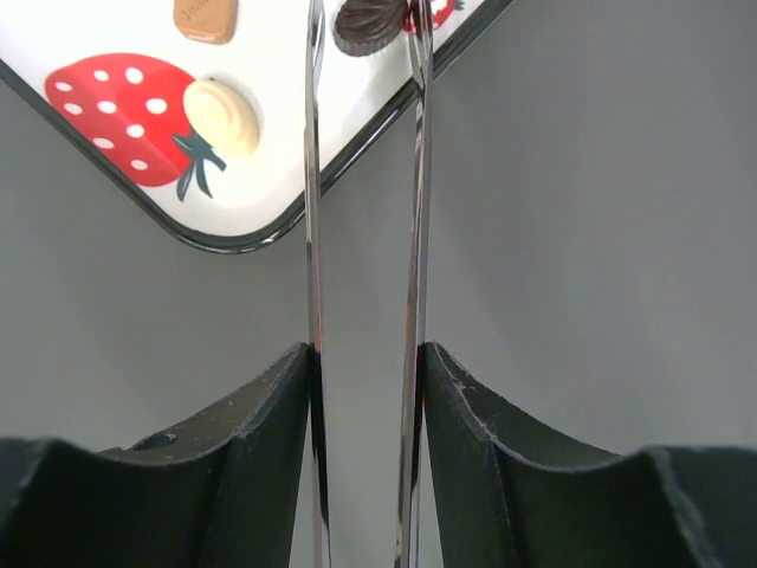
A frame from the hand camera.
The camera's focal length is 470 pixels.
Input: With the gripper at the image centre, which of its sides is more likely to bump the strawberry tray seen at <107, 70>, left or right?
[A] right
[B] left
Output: [B] left
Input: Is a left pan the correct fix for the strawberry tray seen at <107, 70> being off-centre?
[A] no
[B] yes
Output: [B] yes
